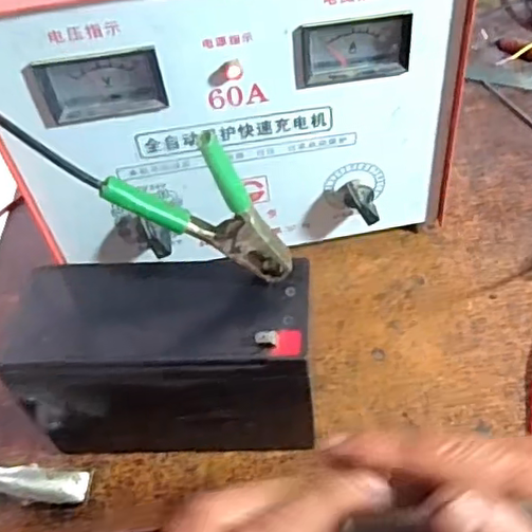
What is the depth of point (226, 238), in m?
0.304
